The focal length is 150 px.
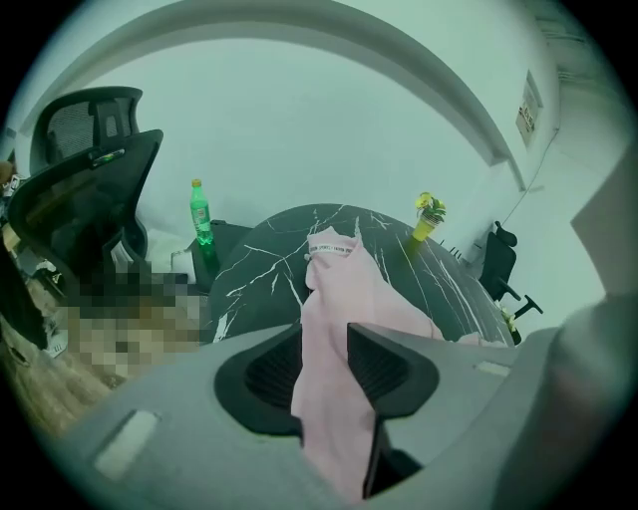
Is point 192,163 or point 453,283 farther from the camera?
point 192,163

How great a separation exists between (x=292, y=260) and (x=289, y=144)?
0.60 m

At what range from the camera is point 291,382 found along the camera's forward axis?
86 millimetres

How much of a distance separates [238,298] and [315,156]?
68.3 cm

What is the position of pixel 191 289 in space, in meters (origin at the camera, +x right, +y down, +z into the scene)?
(-0.388, 0.115, 0.361)

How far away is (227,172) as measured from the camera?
60.8 cm

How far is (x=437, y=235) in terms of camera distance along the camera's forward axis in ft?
3.61

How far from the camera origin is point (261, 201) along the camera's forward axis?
730 millimetres

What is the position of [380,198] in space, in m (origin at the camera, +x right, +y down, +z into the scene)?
(0.340, -0.304, 0.815)

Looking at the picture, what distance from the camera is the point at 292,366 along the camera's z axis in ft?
0.29

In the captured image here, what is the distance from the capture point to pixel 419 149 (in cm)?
64.5

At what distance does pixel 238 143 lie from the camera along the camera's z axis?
53.8 centimetres

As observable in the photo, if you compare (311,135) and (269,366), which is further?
(311,135)

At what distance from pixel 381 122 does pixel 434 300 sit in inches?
30.29

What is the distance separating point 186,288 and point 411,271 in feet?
2.04

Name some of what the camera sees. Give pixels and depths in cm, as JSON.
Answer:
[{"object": "green bottle", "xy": [201, 212], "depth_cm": 41.3}]

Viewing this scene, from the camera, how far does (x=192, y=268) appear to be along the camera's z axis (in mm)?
406

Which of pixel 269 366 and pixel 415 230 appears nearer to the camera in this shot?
pixel 269 366
